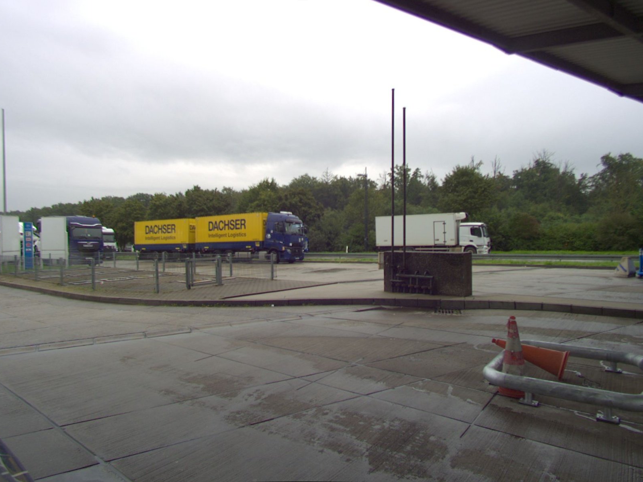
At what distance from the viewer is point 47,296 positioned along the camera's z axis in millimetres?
12292

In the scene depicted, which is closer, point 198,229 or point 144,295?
point 144,295

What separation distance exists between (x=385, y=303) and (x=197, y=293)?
17.3 feet

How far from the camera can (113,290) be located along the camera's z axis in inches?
466

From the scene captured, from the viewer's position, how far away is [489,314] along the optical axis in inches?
330

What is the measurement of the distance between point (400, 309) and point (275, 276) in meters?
6.23

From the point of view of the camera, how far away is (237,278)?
15.1m

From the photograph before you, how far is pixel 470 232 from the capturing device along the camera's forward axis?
35.4 m

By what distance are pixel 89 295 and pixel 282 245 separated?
1968 centimetres

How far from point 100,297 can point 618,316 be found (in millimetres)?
12002

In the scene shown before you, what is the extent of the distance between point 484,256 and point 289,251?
1391cm

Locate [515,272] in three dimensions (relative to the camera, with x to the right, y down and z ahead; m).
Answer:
(9.40, 1.47, 19.85)

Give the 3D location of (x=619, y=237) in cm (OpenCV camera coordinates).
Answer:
(2574, -27, 3575)

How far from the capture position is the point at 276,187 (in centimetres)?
5716

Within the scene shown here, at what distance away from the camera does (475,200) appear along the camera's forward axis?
4228 centimetres

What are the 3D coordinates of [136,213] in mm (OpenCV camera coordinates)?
(-31262, -4499, 66280)

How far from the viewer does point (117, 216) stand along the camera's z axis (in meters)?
67.5

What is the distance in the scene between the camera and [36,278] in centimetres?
1478

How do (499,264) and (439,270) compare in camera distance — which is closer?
(439,270)

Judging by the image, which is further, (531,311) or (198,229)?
(198,229)

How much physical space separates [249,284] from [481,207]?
36039 millimetres

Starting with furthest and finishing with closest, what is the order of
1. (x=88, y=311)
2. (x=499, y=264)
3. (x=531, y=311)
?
1. (x=499, y=264)
2. (x=88, y=311)
3. (x=531, y=311)

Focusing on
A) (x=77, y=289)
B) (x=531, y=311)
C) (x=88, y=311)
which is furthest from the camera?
(x=77, y=289)
